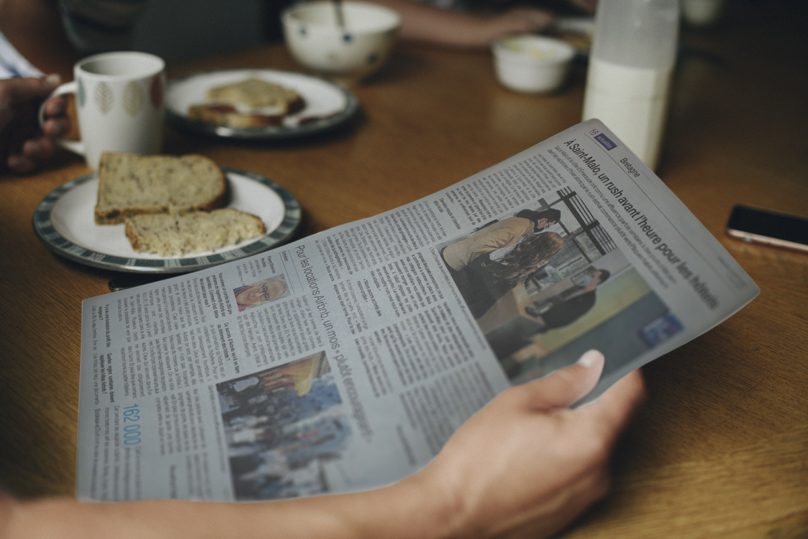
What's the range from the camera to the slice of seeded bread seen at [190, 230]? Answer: 60.4 centimetres
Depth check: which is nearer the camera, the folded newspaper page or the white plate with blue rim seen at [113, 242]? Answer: The folded newspaper page
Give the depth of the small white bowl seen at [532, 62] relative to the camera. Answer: 93.6 centimetres
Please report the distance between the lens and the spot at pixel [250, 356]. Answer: 49.4 centimetres
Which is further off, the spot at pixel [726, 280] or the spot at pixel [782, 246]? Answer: The spot at pixel [782, 246]
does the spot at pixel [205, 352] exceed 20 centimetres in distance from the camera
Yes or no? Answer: Yes
